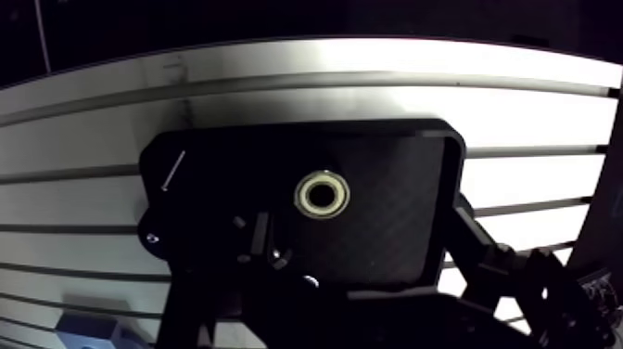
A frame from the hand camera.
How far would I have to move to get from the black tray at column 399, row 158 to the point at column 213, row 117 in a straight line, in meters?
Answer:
Approximately 0.117 meters.
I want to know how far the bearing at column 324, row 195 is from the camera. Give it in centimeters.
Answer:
Depth: 22.3 centimeters.
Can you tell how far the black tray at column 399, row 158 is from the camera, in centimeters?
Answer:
The depth is 21.7 centimeters.
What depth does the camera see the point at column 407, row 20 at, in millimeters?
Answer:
About 185 millimeters from the camera.
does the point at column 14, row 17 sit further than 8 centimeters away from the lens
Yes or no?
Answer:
yes
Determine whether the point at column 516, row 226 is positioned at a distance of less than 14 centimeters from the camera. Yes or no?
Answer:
no
